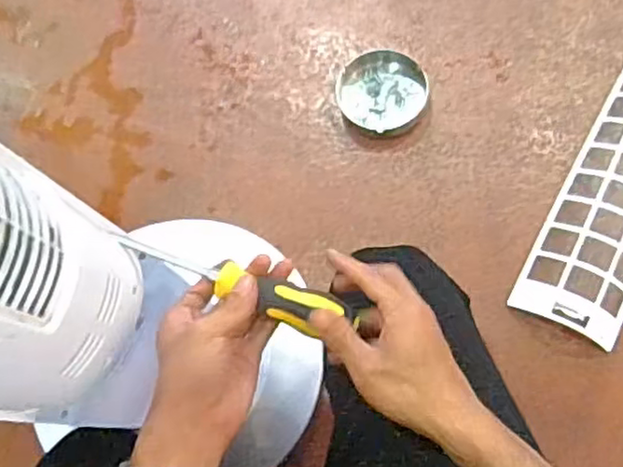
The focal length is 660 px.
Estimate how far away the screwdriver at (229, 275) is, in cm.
48.3
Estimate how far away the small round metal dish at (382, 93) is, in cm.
90.3
